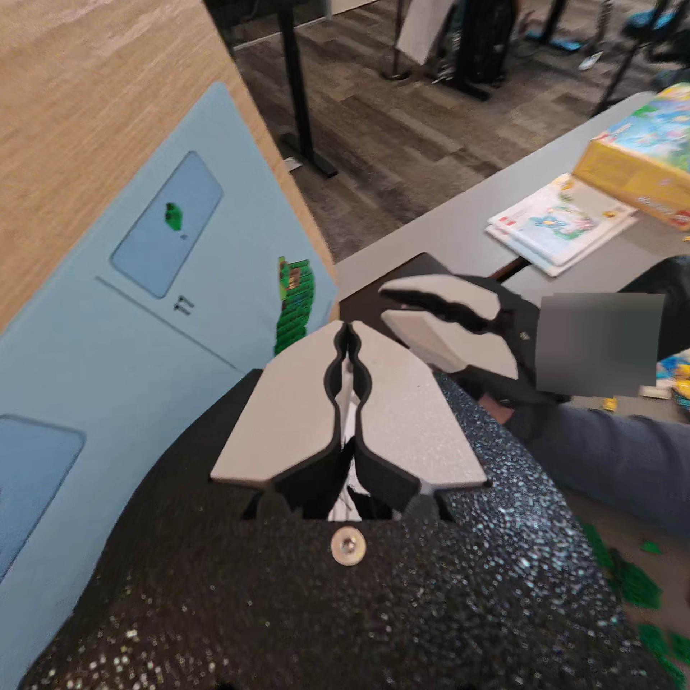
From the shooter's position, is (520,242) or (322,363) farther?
(520,242)

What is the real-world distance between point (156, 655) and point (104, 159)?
0.105 meters

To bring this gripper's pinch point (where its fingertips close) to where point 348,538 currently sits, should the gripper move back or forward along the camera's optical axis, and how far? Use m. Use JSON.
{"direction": "back", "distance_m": 0.092}

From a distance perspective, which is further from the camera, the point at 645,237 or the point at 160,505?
the point at 645,237

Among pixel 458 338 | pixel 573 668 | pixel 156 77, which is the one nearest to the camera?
pixel 573 668

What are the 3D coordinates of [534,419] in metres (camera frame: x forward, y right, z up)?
(0.247, 0.162, -0.064)

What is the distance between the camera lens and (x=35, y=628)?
61 mm

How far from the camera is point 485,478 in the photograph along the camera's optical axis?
6.4 cm

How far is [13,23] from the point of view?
6.1 centimetres

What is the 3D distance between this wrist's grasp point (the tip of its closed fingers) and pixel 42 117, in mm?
112

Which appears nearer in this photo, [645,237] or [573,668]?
[573,668]

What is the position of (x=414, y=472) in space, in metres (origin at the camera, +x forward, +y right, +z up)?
(0.065, 0.016, -0.029)

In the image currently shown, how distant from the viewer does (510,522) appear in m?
0.057

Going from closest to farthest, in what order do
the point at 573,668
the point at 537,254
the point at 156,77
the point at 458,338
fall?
the point at 573,668
the point at 156,77
the point at 458,338
the point at 537,254

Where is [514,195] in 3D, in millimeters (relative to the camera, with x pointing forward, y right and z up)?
(500, 293, 258)

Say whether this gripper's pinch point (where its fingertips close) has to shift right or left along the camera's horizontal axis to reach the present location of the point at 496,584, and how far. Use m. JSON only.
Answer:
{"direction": "right", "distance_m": 0.023}

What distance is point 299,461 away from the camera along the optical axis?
0.067 meters

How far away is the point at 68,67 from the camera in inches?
2.73

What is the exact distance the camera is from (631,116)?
0.483m

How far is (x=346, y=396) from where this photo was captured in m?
0.346

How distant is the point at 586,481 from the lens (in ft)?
0.818

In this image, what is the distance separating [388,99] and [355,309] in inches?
96.68

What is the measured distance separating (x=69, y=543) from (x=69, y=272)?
0.063 meters

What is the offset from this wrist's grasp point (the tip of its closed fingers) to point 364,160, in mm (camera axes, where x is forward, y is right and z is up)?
(1630, 122, 1121)

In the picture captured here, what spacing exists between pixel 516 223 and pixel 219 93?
481 mm

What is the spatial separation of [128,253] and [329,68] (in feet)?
10.699

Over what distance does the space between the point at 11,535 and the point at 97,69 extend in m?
0.111
